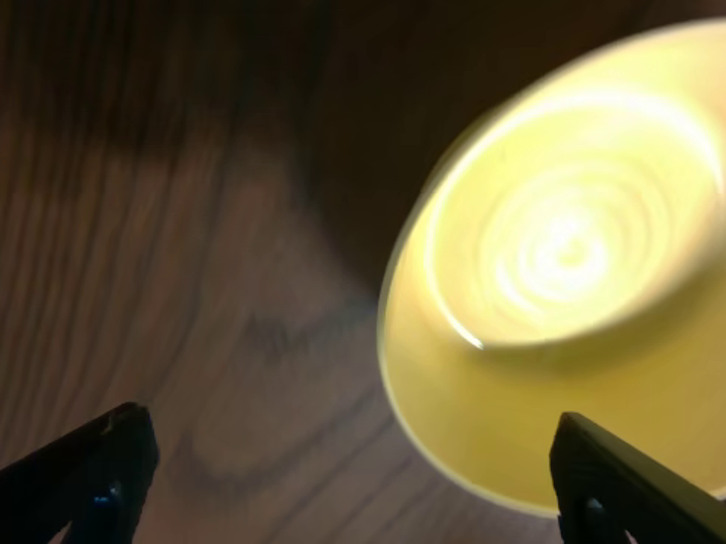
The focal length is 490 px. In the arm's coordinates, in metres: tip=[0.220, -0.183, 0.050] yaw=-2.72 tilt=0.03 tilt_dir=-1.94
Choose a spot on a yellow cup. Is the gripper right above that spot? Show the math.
Yellow cup: pixel (608, 292)
Where the gripper would land: (342, 299)
Gap right in the picture ≈ 0.082 m
Gap up in the picture ≈ 0.004 m
Picture right, in the arm's axes = (cos(yaw), sin(yaw)) = (cos(-2.72), sin(-2.72)) = (-0.912, -0.409)
Picture up, in the arm's axes = (-sin(yaw), cos(yaw)) = (0.409, -0.912)
Move = gap right × picture right + gap up × picture up = 0.082 × (-0.912, -0.409) + 0.004 × (0.409, -0.912) = (-0.073, -0.037) m
Target = tip + move = (0.220, -0.183) + (-0.073, -0.037) = (0.147, -0.220) m
Length of the move = √((-0.073)² + (-0.037)²) = 0.082 m
Lined up (within 0.02 m)? 0.082 ≥ 0.02, so no
